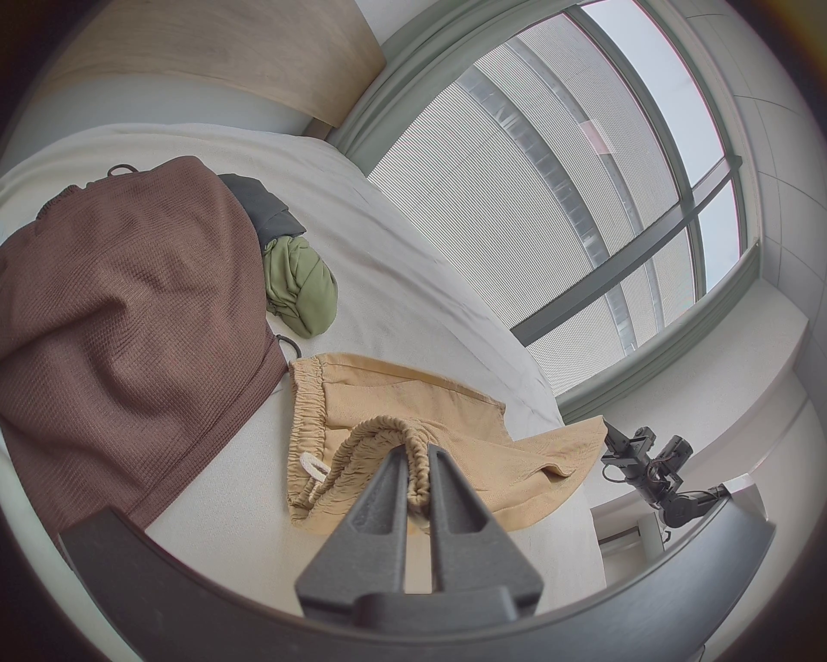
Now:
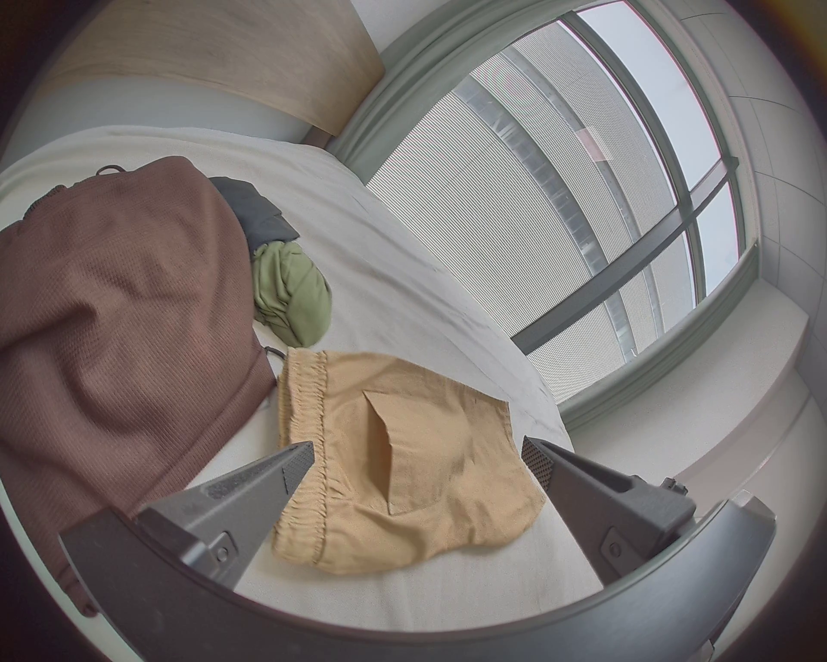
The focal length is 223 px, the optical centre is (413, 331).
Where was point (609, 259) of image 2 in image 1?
[610, 252]
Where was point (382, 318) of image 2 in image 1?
[384, 308]
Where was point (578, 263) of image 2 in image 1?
[579, 255]
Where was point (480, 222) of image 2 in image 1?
[482, 213]
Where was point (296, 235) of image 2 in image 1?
[303, 230]
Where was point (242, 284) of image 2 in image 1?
[255, 277]
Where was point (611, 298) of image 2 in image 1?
[612, 291]
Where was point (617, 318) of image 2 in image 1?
[617, 312]
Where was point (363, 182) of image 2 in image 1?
[365, 174]
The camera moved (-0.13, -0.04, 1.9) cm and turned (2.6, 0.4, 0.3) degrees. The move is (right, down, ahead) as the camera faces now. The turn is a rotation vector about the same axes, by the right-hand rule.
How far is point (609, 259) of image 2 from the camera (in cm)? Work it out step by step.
Match in image 1: (610, 252)
Lens distortion: too large to triangulate
Depth ≈ 111.5 cm
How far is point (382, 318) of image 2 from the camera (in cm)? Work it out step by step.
Match in image 1: (384, 308)
Lens distortion: small
Without the rotation = (384, 308) rotated by (-2.6, -0.4, -0.3) degrees = (382, 318)
Parallax in x = 382 - 382 = 0 px, too small to triangulate
Depth ≈ 37.2 cm
